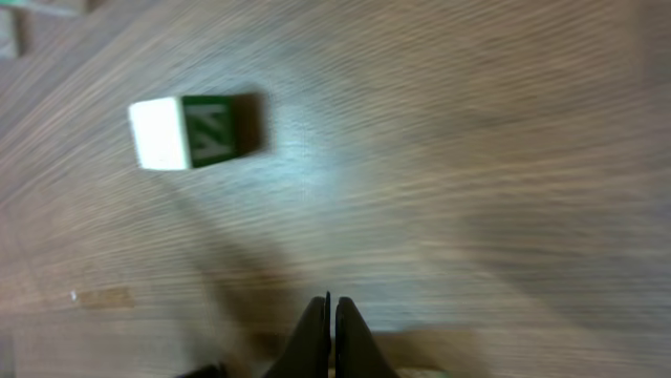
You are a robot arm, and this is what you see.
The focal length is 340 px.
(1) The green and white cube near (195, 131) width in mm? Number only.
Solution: 29
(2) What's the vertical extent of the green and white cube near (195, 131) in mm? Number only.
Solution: 30
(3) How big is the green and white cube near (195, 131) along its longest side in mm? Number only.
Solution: 42
